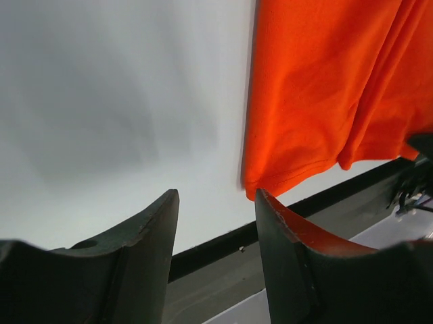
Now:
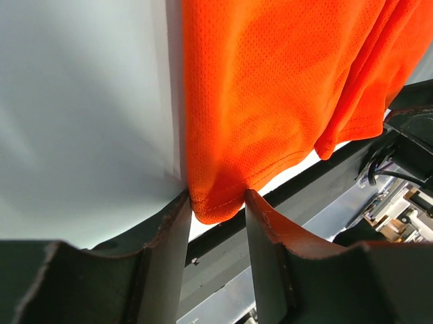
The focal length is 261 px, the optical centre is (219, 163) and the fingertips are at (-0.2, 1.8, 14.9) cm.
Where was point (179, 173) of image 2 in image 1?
[241, 162]
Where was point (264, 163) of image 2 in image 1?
[298, 164]
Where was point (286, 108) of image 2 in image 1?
[313, 126]
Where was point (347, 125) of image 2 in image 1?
[363, 145]
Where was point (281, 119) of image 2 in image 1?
[310, 134]
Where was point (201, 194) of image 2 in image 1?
[254, 177]
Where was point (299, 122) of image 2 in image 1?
[322, 137]
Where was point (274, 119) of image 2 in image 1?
[304, 133]
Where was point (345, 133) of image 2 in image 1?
[361, 151]
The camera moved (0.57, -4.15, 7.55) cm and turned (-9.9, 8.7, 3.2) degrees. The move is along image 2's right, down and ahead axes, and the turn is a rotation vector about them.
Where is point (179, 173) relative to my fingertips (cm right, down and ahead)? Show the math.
In image 1: (241, 162)
Lens distortion: small
Without the rotation = (241, 162) rotated by (9.9, -8.7, -3.2) degrees = (200, 116)
Disparity in y = 116 - 173 = -57 px
Pixels from centre = 116 - 163 = -47 px
Depth = (focal length × move down - pixels from centre × move ahead) / disparity = (261 × (-4.15) - (-47) × 7.55) / (-57) = (-1083.15 - (-354.85)) / (-57) = -728.3 / (-57) = 12.8 cm
Right of the camera = (x - centre x) × depth / focal length = (179 - 219) × 12.8 / 261 = -2.0 cm
Down from the camera = (y - centre y) × depth / focal length = (173 - 163) × 12.8 / 261 = 0.5 cm
From the fingertips = (right, down, depth) - fingertips = (-2.0, 0.5, 12.8) - (-0.2, 1.8, 14.9) = (-1.8, -1.3, -2.1) cm
Would the fingertips close on that exact spot? no
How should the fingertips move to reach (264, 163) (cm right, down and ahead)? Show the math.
In image 1: (298, 164)
Lens distortion: small
Without the rotation = (298, 164) rotated by (9.9, -8.7, -3.2) degrees = (256, 116)
Disparity in y = 116 - 163 = -47 px
Pixels from centre = 116 - 163 = -47 px
Depth = (focal length × move down - pixels from centre × move ahead) / disparity = (261 × (-4.15) - (-47) × 7.55) / (-47) = (-1083.15 - (-354.85)) / (-47) = -728.3 / (-47) = 15.5 cm
Right of the camera = (x - centre x) × depth / focal length = (264 - 219) × 15.5 / 261 = 2.7 cm
Down from the camera = (y - centre y) × depth / focal length = (163 - 163) × 15.5 / 261 = 0.0 cm
From the fingertips = (right, down, depth) - fingertips = (2.7, 0.0, 15.5) - (-0.2, 1.8, 14.9) = (2.9, -1.8, 0.6) cm
Would the fingertips close on that exact spot? no
